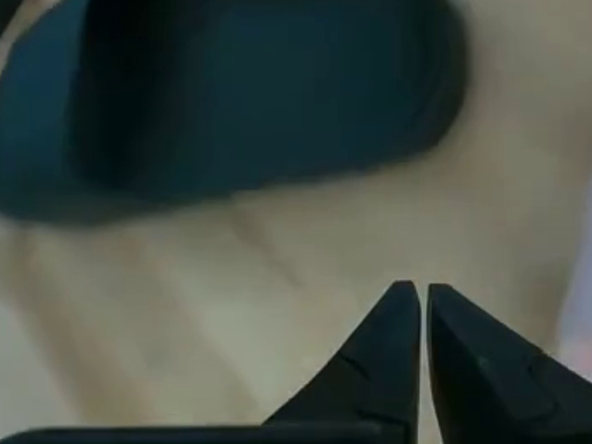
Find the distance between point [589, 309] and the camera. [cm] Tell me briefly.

Point [589, 309] sits 15.9 cm from the camera.

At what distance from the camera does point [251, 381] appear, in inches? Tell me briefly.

From the lens, point [251, 381] is about 8.9 in away.

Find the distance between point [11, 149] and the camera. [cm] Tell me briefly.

Point [11, 149] is at a depth of 23.5 cm.

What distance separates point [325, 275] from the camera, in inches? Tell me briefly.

Point [325, 275] is at a depth of 8.4 in.

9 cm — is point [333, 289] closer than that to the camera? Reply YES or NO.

NO

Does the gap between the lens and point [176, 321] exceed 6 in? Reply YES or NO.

YES

